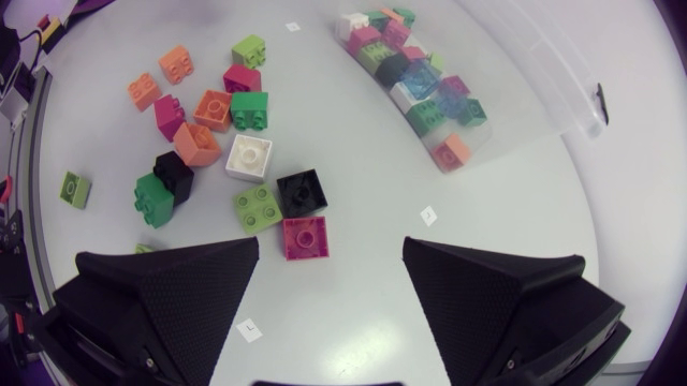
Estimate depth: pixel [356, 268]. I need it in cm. 19.8 centimetres
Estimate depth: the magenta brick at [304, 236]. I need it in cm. 18.5 centimetres
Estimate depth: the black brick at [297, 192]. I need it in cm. 19.2 centimetres
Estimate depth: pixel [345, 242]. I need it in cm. 20.3 centimetres
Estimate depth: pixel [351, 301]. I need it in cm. 18.8 centimetres
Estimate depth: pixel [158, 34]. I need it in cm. 23.1 centimetres
